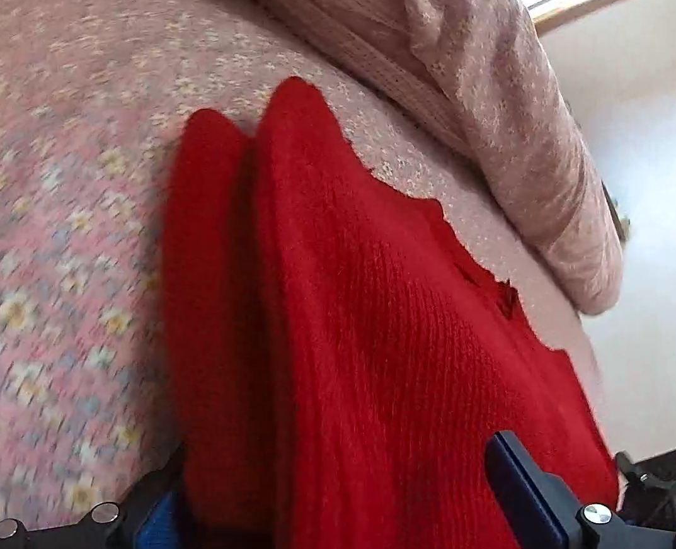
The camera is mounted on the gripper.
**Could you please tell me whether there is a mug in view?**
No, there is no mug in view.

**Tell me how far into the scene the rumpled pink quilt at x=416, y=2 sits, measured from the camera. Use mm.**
approximately 234mm

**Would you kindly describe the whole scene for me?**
A piece of red knitted fabric is in front of the camera, with the gripper's dark fingers at the bottom edge. It lies over pink floral bedding, and a rolled or bunched pink cover is behind it. A pale wall is visible on the right.

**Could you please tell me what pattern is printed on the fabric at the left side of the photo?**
It has a pattern of small flowers.

